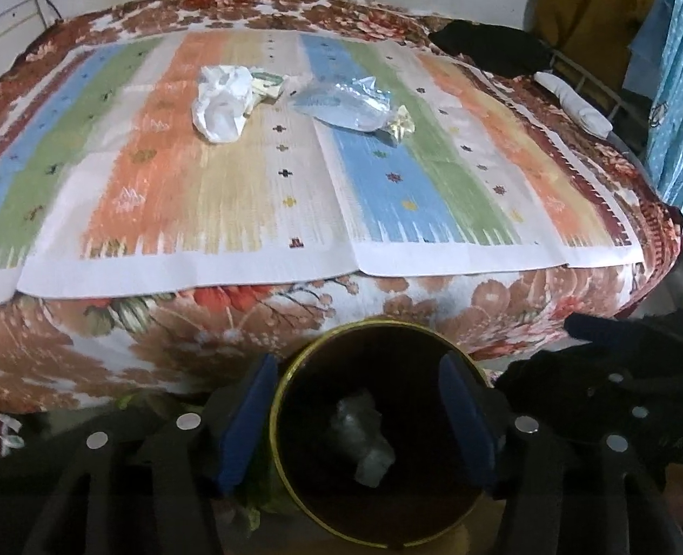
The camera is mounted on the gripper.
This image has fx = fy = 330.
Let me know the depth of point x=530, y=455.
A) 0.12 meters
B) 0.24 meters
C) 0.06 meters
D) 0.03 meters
C
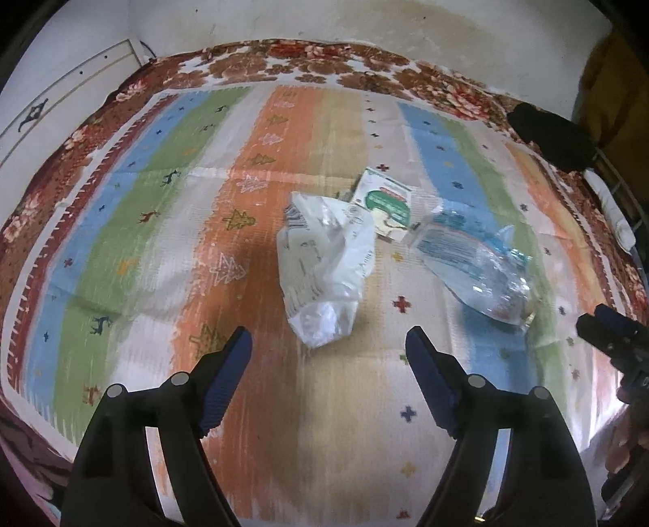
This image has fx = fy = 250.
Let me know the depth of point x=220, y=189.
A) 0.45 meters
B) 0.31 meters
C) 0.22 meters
B
